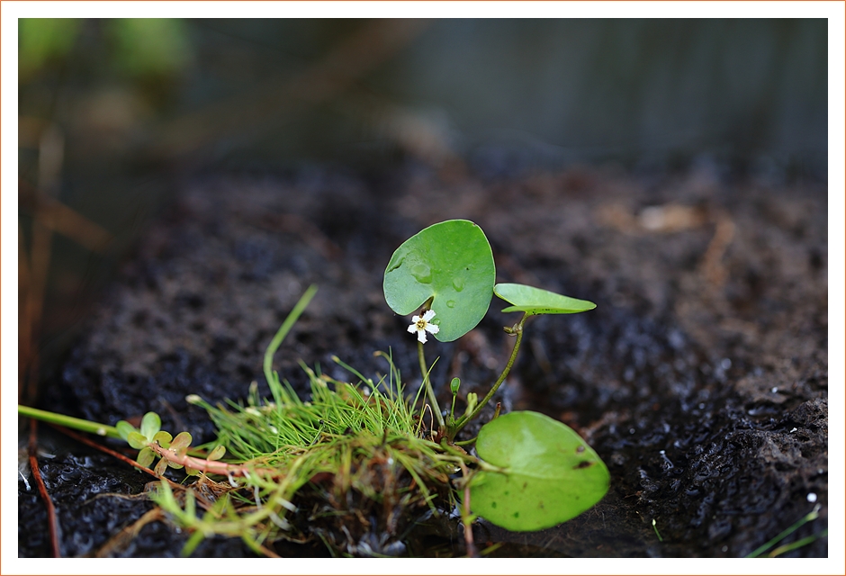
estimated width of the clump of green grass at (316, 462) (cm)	8.0
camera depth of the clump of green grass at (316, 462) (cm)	20.7
